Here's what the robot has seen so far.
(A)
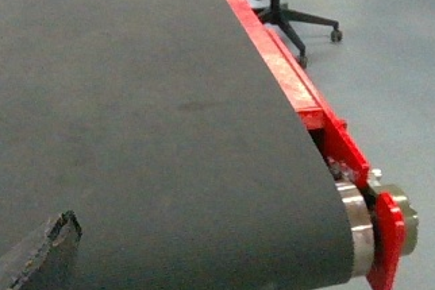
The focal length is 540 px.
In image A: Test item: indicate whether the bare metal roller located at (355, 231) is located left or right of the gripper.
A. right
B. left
A
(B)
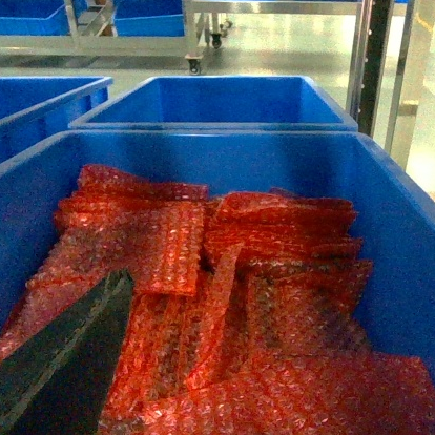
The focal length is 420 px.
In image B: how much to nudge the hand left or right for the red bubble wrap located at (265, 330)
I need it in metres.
0.009 metres left
